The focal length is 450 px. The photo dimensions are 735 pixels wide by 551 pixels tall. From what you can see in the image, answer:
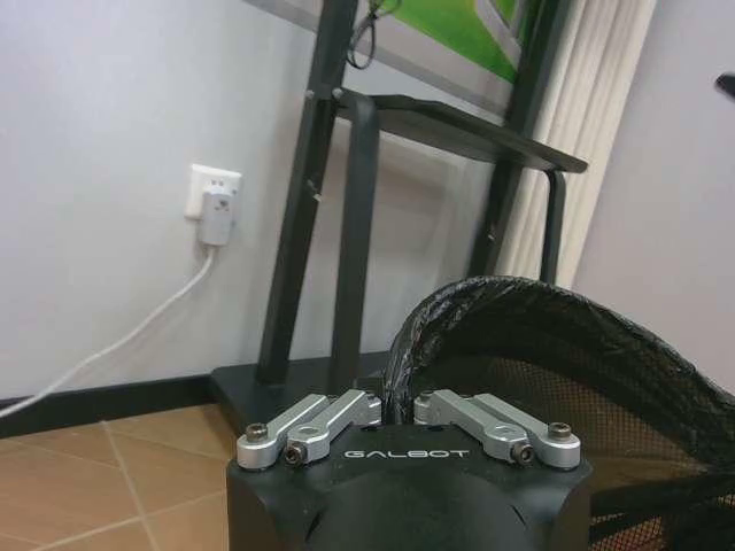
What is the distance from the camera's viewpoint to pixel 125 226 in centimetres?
67.4

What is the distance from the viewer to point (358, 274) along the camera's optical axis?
24.48 inches

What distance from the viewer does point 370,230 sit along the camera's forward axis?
0.622m

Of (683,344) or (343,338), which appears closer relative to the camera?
(343,338)

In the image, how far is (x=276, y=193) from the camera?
0.819 m

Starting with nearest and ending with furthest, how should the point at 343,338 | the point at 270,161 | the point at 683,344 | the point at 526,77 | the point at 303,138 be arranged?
the point at 343,338, the point at 303,138, the point at 270,161, the point at 526,77, the point at 683,344

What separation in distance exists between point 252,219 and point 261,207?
28 millimetres

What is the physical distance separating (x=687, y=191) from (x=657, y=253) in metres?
0.173

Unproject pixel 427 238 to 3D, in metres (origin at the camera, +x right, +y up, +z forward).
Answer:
(0.147, 0.109, 1.118)

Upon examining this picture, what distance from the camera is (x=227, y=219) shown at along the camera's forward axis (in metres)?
0.729

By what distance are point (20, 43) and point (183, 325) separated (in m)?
0.445

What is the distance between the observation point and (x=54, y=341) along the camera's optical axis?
0.660m

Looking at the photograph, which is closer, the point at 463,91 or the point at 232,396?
the point at 232,396

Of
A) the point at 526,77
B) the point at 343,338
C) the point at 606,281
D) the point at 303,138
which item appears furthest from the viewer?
the point at 606,281

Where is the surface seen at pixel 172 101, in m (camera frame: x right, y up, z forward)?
(-0.286, 0.266, 0.662)

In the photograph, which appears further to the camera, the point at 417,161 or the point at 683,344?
the point at 683,344

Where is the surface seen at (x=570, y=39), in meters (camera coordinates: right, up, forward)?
(0.458, 0.551, 1.016)

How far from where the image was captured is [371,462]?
0.138 meters

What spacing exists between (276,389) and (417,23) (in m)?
0.755

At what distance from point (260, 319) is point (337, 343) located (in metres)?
0.312

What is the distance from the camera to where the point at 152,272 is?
2.359ft

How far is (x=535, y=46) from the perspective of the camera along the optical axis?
3.162 feet

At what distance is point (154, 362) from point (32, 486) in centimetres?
23.4
